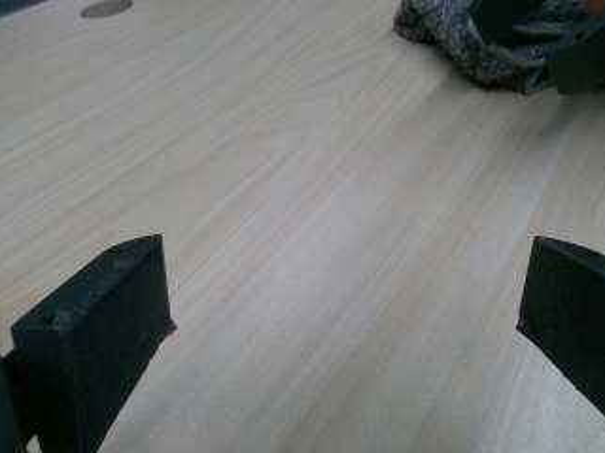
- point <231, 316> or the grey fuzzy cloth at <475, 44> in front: point <231, 316>
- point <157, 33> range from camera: 34 cm
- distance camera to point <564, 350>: 8 cm
